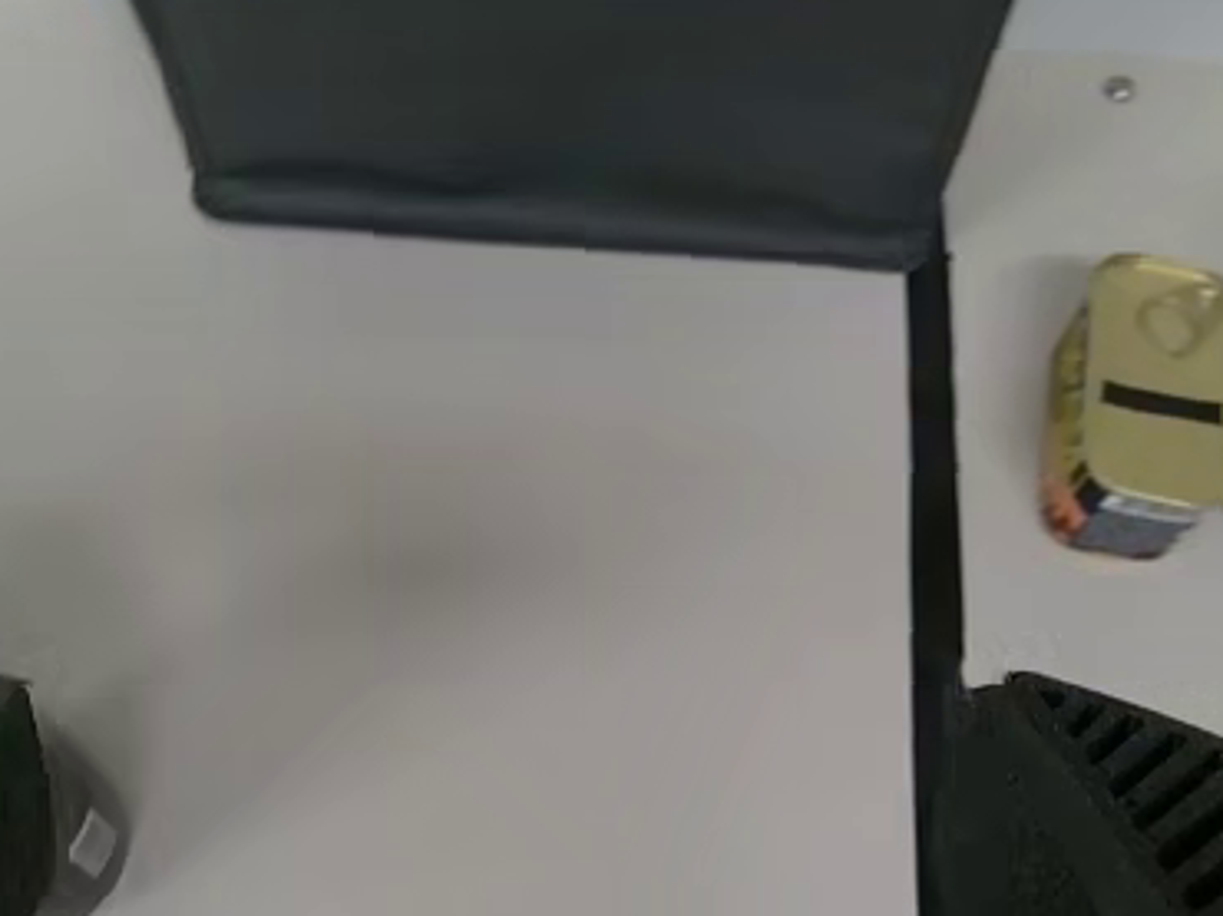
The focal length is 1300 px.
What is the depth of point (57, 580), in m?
0.462
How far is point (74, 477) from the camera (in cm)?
47.8
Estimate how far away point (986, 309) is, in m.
0.514
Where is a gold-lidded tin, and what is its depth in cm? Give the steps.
Position in the image: (1148, 398)
Endpoints: (1134, 557), (1164, 258)
Size in the image = √((1164 − 1134)² + (557 − 258)²) = 301 px
Actual size ≈ 10.9 cm
Distance from the camera = focal length × actual size / size in the image = 1300 × 10.9 / 301 = 47.1 cm
